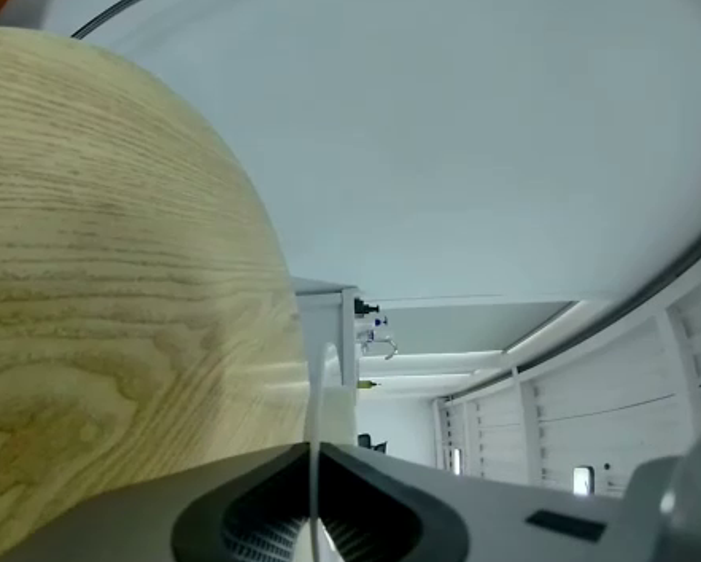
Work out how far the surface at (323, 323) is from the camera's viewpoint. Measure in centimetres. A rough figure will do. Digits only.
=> 96
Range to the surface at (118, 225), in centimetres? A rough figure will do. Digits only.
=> 9
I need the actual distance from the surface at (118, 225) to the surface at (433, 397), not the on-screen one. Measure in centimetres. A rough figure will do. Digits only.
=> 505
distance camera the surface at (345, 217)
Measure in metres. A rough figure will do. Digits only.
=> 0.72
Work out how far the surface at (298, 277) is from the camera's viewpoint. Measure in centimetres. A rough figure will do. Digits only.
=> 94
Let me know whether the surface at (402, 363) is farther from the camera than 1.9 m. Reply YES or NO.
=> YES.
